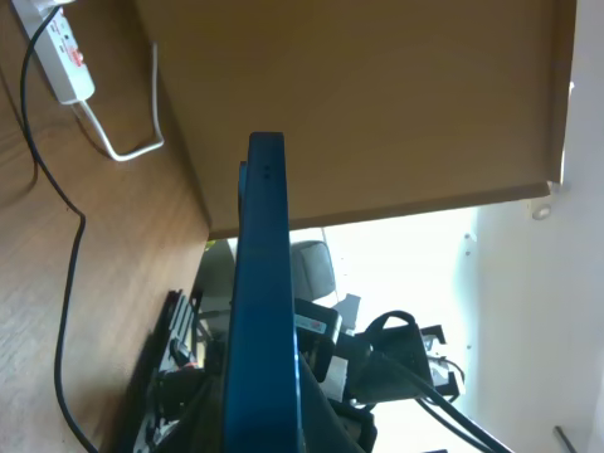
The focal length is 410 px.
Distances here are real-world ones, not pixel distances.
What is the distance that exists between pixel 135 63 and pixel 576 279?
350.2cm

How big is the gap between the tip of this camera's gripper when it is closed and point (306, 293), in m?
2.934

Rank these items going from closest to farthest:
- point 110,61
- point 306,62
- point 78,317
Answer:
point 78,317 → point 110,61 → point 306,62

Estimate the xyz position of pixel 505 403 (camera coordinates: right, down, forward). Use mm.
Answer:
(1808, 1582, 3775)

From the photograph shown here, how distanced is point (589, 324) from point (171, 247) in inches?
144.90

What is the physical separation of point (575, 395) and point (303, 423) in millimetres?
4544

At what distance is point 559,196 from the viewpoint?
2961 mm

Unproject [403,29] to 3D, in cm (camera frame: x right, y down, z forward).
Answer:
(19.2, -37.7, 79.6)

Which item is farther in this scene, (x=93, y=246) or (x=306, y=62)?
(x=306, y=62)

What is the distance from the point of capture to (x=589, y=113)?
270.9cm

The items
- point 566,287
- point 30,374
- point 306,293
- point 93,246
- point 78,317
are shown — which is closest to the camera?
point 30,374

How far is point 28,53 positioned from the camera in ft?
1.386

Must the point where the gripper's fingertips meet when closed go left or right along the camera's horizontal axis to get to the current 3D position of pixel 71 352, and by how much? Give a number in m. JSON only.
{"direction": "left", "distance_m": 0.234}

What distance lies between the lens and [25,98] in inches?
16.20

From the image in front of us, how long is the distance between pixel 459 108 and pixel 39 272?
80.4cm

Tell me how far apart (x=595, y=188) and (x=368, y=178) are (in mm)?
2707

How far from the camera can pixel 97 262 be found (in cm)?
48.9

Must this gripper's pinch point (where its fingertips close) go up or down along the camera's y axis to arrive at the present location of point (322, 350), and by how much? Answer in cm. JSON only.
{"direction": "down", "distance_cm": 3.5}

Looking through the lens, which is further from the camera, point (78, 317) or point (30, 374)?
point (78, 317)

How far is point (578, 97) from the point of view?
2.668 m

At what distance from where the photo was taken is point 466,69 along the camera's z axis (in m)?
0.827

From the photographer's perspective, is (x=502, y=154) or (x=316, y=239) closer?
(x=502, y=154)

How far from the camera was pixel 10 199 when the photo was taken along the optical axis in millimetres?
363

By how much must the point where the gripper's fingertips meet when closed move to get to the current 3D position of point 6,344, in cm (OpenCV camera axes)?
(-24.5, 6.7, 23.4)

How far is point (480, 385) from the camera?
3703 mm

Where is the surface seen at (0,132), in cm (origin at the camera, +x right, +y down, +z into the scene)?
(-28.8, -9.0, 36.6)

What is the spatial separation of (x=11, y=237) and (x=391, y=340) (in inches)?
13.71
